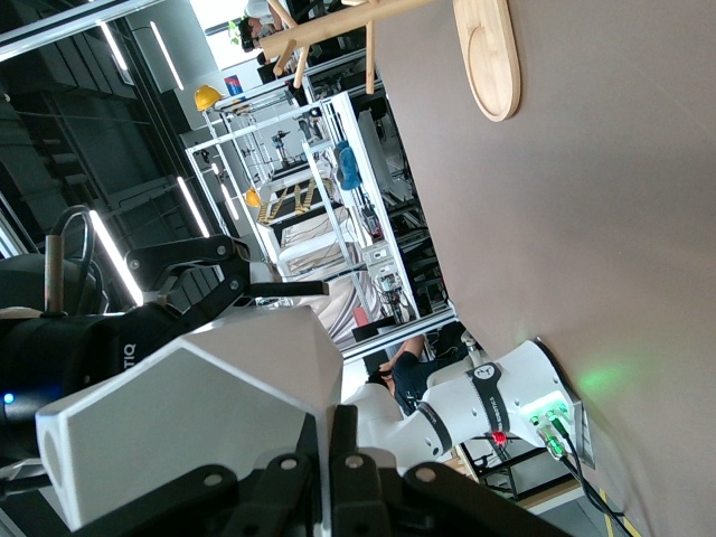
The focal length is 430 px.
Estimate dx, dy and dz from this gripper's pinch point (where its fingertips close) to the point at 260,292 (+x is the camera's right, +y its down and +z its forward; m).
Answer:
(-0.051, -0.046, 0.104)

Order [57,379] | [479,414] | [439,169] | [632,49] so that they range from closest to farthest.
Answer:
[57,379] < [632,49] < [479,414] < [439,169]

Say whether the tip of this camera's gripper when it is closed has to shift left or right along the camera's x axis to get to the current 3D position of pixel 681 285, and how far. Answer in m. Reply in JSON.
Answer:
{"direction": "right", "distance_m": 0.317}

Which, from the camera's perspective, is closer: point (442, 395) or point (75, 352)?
point (75, 352)

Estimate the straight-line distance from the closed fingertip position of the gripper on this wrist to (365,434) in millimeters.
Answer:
650

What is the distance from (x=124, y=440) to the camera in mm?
150

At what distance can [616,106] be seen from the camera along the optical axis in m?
0.41

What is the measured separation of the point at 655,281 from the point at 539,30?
11.83 inches

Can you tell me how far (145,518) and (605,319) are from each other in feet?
1.96

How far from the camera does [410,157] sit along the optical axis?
4.347 feet

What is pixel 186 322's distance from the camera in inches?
10.05

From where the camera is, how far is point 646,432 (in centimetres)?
56.6

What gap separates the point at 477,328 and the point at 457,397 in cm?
54.1

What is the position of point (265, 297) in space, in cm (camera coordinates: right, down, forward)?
(-6.0, 1.7, 27.2)

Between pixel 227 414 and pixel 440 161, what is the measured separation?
93.9 centimetres

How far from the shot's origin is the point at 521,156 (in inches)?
24.59

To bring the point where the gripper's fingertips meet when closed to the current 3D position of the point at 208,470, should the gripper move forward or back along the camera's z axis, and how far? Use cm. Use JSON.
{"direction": "back", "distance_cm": 5.3}

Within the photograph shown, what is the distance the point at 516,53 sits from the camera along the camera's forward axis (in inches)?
21.26

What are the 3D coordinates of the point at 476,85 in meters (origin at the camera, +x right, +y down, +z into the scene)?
(0.174, -0.279, 0.651)

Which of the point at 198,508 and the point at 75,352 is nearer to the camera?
the point at 198,508

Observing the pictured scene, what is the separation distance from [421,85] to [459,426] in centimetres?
71.6

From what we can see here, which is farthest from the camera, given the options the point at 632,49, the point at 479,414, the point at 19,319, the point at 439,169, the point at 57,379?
the point at 439,169

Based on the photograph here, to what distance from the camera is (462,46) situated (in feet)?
2.12

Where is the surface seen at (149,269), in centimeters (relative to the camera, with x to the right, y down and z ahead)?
(-13.0, -0.1, 26.4)

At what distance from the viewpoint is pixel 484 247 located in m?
0.94

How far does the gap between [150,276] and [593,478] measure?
0.87 m
